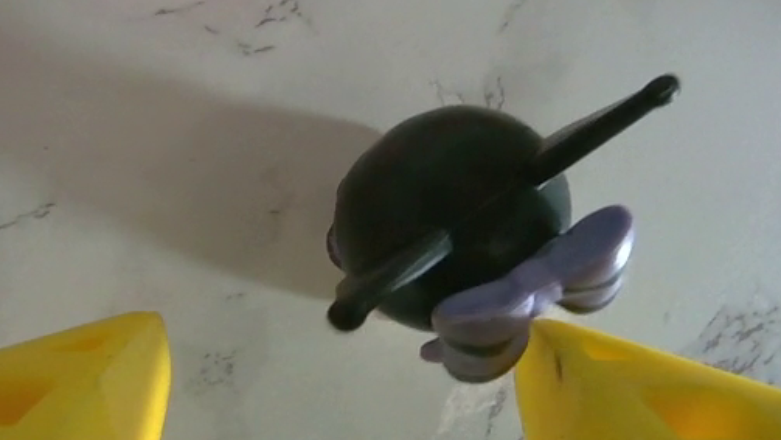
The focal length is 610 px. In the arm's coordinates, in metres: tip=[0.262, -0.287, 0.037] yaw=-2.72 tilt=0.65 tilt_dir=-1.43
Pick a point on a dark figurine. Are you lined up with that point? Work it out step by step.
Dark figurine: pixel (451, 209)
Going straight down, the gripper lands at: (319, 322)
Gap right in the picture: about 0.010 m
Gap up in the picture: about 0.022 m
Picture right, in the arm's axes = (cos(yaw), sin(yaw)) = (cos(-2.72), sin(-2.72)) = (-0.912, -0.409)
Picture up, in the arm's axes = (-sin(yaw), cos(yaw)) = (0.409, -0.912)
Move = gap right * picture right + gap up * picture up = 0.010 * (-0.912, -0.409) + 0.022 * (0.409, -0.912) = (0.000, -0.024) m
New position = tip + move = (0.262, -0.287) + (0.000, -0.024) = (0.262, -0.311) m
Length of the move = sqrt(0.000^2 + (-0.024)^2) = 0.024 m
Lined up (within 0.02 m)? 0.024 >= 0.02, so no
